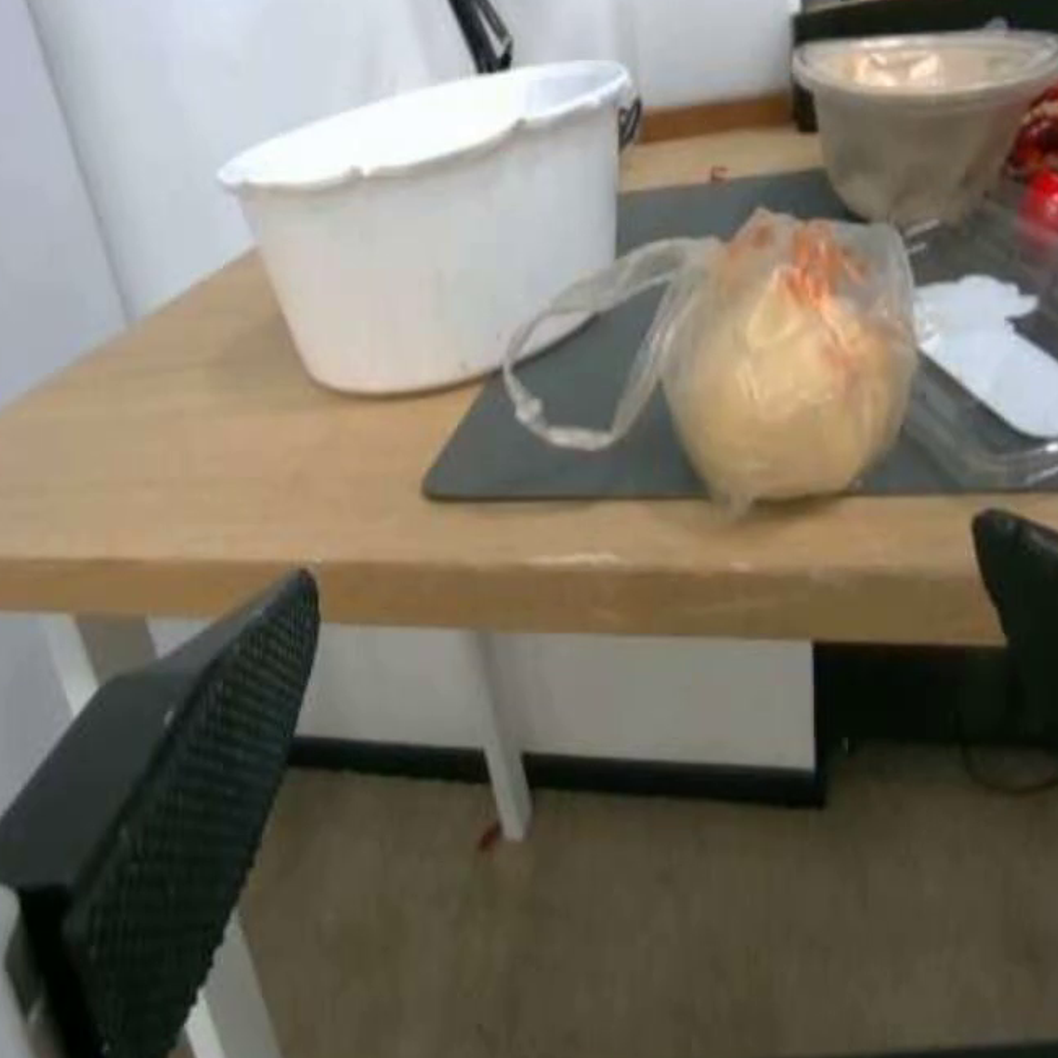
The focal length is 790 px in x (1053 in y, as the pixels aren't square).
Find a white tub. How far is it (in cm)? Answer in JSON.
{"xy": [420, 218], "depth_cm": 36.0}
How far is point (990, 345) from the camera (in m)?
0.321
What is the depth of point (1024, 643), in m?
0.106
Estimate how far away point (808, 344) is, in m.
0.252
